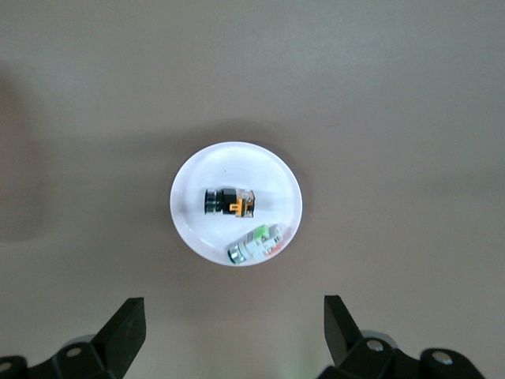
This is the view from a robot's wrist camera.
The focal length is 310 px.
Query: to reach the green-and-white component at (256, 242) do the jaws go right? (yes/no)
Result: Yes
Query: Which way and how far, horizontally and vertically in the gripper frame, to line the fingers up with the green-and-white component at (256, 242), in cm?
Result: 1.7 cm to the right, then 4.2 cm down
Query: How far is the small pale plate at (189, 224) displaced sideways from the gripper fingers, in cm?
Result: 8.1 cm to the left
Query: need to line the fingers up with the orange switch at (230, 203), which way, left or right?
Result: Left
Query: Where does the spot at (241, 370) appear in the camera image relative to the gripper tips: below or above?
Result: Below
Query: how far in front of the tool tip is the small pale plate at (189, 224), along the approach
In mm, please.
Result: About 285 mm
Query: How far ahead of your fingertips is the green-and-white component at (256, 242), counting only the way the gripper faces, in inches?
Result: About 10.1 in
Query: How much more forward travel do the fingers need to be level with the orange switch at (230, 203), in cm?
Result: About 24.3 cm
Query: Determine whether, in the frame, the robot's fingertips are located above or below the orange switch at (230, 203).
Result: Below
